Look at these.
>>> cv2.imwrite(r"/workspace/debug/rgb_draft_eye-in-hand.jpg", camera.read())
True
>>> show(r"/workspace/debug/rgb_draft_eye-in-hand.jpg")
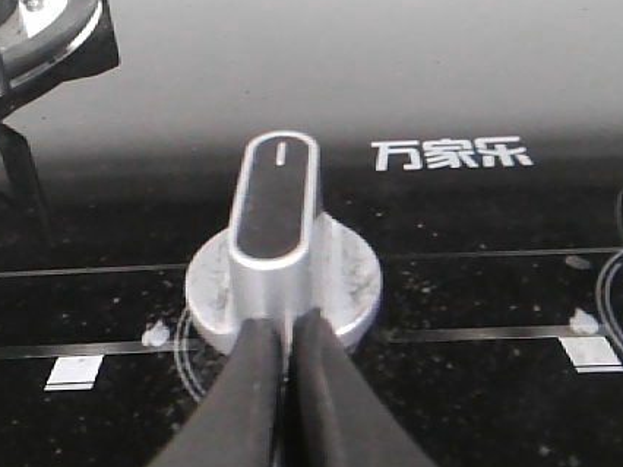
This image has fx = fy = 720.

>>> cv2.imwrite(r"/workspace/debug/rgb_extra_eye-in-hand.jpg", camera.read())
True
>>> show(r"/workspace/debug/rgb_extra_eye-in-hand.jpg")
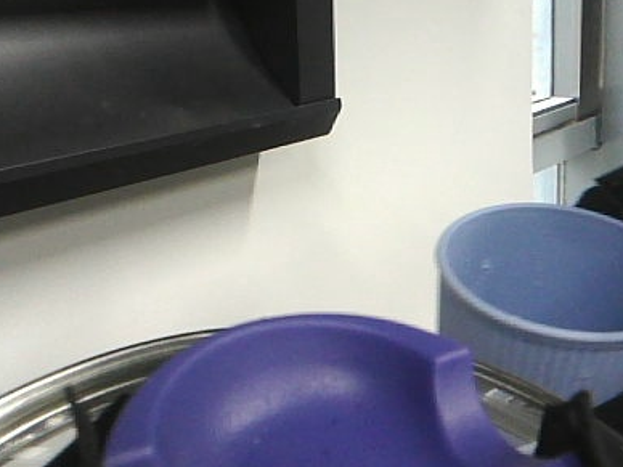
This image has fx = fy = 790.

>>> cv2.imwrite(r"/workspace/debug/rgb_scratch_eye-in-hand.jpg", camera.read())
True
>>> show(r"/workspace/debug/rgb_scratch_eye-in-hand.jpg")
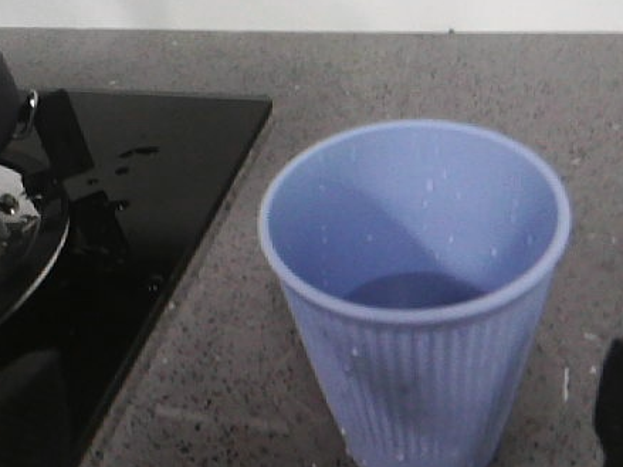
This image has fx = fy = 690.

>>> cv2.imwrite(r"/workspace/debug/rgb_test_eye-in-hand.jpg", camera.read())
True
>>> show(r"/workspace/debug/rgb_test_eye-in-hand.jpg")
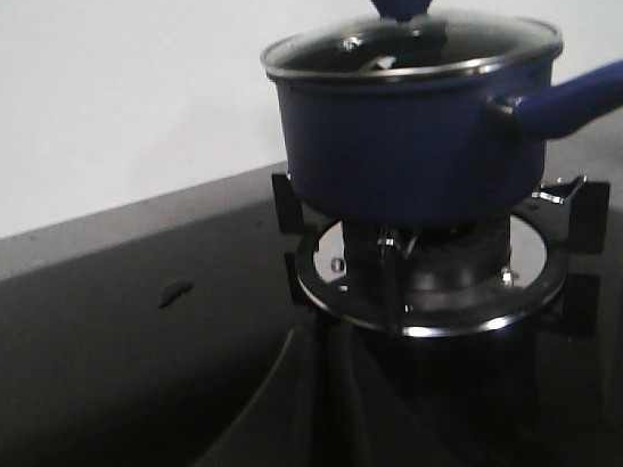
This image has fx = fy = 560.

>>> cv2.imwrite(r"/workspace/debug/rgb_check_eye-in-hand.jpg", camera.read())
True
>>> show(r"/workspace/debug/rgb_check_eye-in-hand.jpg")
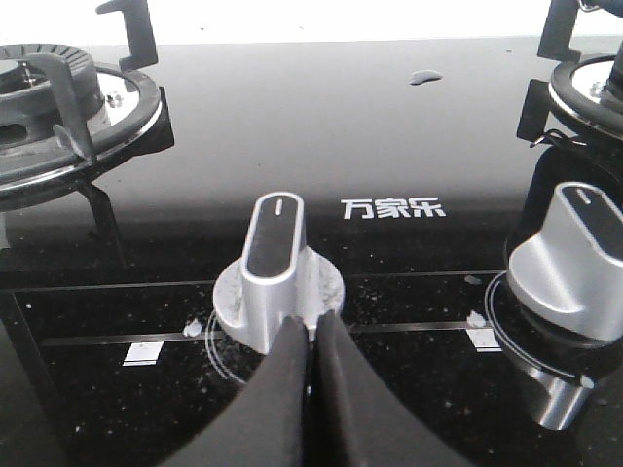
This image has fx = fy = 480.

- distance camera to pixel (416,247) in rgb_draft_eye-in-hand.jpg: 194 mm
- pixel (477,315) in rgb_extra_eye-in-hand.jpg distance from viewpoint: 264 mm
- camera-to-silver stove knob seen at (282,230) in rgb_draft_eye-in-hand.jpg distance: 134 mm
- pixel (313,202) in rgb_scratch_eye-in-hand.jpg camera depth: 217 mm
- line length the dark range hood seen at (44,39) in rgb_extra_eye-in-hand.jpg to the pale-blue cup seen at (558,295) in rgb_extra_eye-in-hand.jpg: 279 mm
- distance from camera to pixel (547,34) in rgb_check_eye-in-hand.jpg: 352 mm
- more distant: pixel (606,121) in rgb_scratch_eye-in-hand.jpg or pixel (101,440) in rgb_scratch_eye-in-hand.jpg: Pixel (606,121) in rgb_scratch_eye-in-hand.jpg
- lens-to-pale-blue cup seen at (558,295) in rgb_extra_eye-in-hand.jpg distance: 309 mm
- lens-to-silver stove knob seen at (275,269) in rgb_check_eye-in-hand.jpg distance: 131 mm
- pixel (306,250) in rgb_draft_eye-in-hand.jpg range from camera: 131 mm
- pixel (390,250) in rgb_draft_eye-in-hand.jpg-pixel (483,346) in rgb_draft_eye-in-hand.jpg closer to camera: Pixel (483,346) in rgb_draft_eye-in-hand.jpg
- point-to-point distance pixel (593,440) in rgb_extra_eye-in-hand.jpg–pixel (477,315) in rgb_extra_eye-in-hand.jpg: 165 mm
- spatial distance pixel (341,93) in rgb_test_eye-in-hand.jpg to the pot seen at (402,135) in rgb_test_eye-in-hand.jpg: 35 mm
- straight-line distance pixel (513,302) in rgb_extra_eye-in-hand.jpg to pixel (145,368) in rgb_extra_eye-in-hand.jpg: 164 mm
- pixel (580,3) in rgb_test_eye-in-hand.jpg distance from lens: 705 mm
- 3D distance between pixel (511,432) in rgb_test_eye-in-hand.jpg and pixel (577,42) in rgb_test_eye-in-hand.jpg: 636 mm
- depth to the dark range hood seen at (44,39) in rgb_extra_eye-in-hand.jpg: 407 mm
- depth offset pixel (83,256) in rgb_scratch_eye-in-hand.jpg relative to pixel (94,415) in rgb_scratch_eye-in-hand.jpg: 70 mm
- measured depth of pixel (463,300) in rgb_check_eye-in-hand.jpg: 178 mm
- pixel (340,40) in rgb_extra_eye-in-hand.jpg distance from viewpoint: 588 mm
